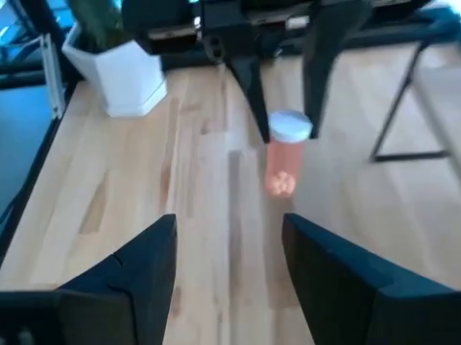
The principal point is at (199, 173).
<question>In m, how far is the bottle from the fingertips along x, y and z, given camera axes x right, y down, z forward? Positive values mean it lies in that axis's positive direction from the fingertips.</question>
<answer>(0.040, -0.026, 0.095)</answer>
